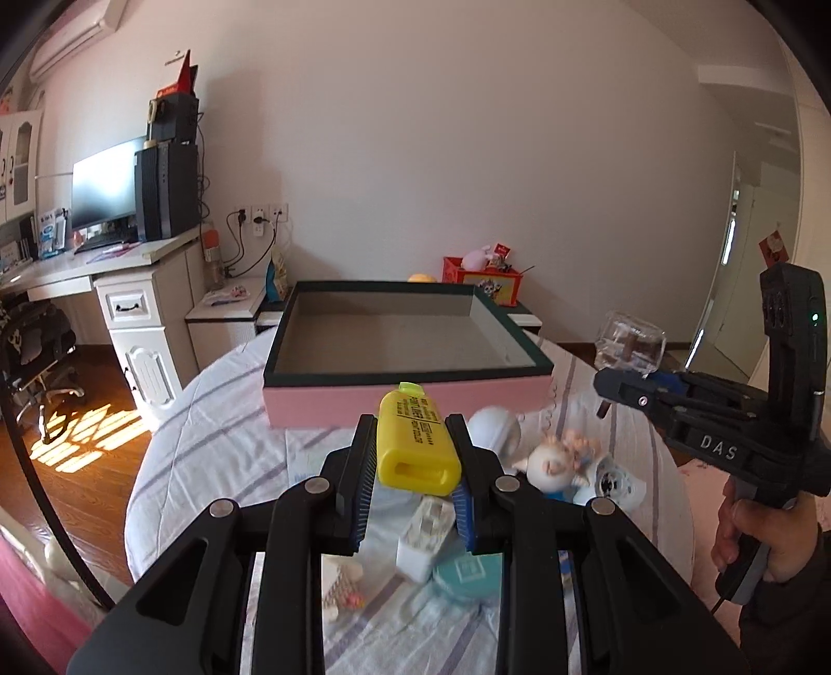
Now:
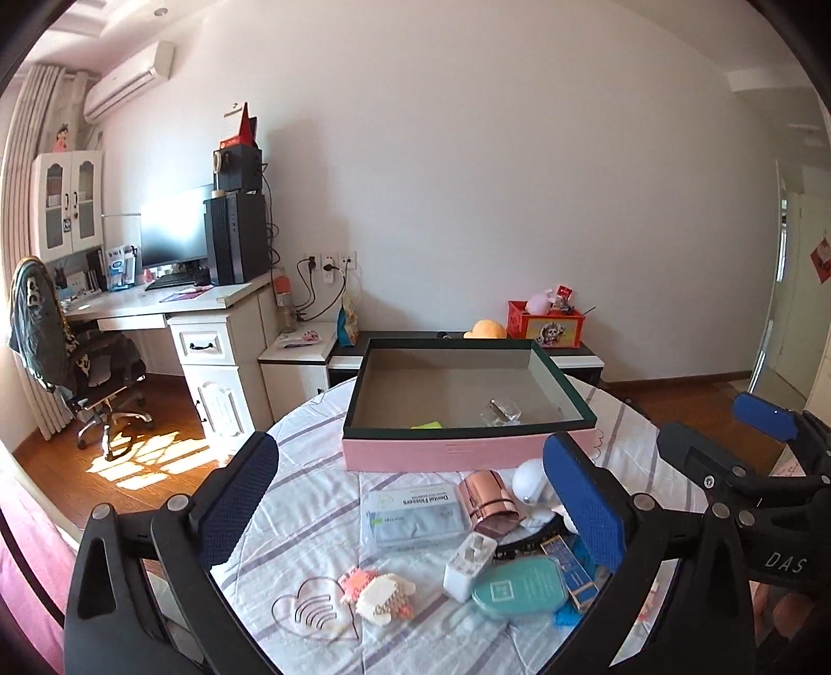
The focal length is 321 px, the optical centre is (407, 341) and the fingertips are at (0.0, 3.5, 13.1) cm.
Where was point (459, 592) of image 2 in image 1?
[417, 571]
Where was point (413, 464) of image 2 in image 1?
[347, 417]
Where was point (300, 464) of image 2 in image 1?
[219, 423]
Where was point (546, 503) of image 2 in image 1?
[507, 459]
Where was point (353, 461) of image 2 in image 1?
[277, 415]
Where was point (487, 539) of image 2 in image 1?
[446, 506]
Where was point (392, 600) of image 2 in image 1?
[337, 588]
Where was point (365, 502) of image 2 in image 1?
[292, 464]
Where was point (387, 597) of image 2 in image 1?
[330, 586]
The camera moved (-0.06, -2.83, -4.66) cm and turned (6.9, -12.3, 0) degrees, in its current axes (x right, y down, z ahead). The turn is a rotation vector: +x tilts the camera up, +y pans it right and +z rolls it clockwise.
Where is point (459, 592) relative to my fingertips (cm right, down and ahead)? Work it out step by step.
Match in image 1: (417, 571)
Lens distortion: too large to triangulate
Depth ≈ 18.0 cm
Right of the camera ≈ 3.8 cm
Down from the camera ≈ 18.4 cm
From the fingertips = (right, down, depth) − fingertips = (3.8, 18.4, 18.0) − (0.0, 3.5, 13.1) = (3.8, 14.9, 4.9) cm
Is that point where the fingertips would close? no
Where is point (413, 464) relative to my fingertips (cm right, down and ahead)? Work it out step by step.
Match in image 1: (347, 417)
Lens distortion: small
Without the rotation = (347, 417) rotated by (-6.9, 12.3, 0) degrees = (416, 458)
Shift in y = 458 − 464 = -6 px, too small to triangulate
Depth ≈ 32.3 cm
Right of the camera ≈ 0.6 cm
Down from the camera ≈ 13.0 cm
From the fingertips = (right, down, depth) − fingertips = (0.6, 13.0, 32.3) − (0.0, 3.5, 13.1) = (0.6, 9.5, 19.2) cm
Is that point where the fingertips would close? no
